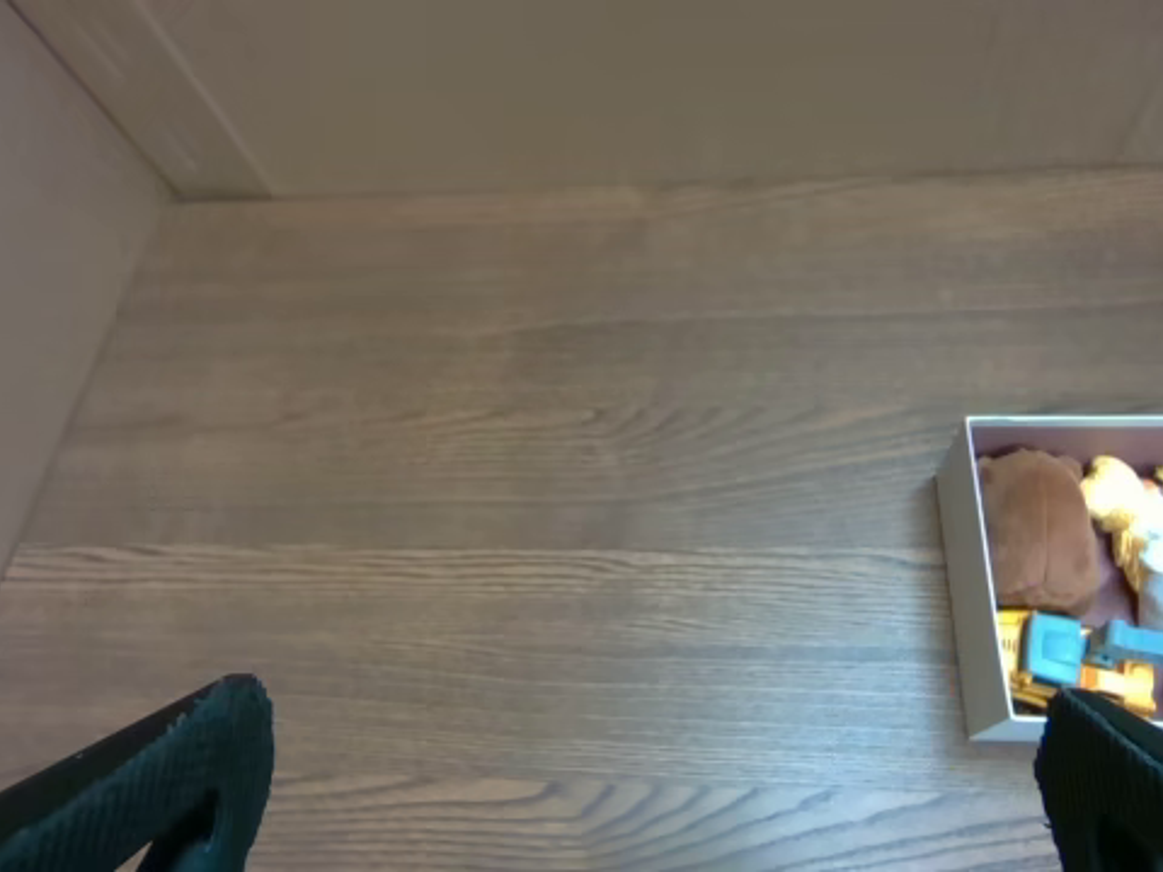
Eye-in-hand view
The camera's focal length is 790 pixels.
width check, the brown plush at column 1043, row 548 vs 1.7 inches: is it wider Yes.
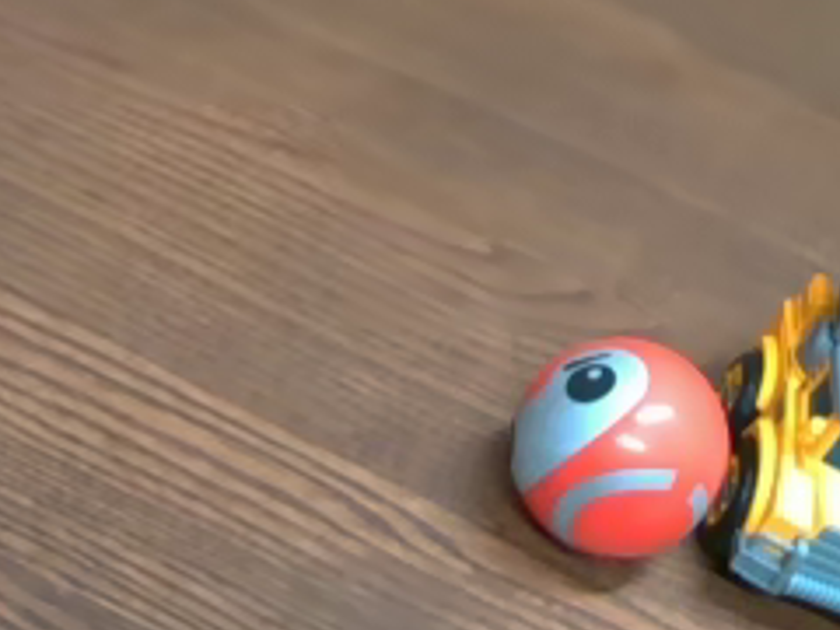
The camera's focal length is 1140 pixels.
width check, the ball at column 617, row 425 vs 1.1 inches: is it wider Yes.
